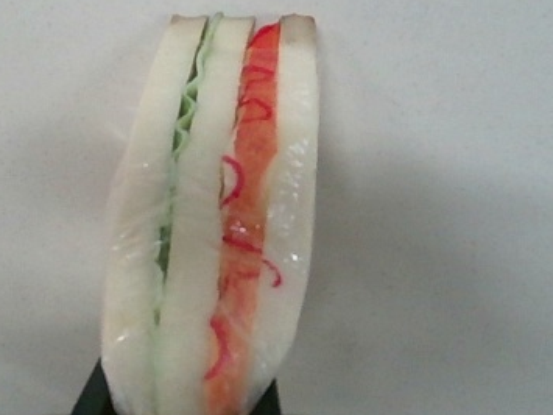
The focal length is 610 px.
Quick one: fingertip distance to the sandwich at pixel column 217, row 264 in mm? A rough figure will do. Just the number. 48
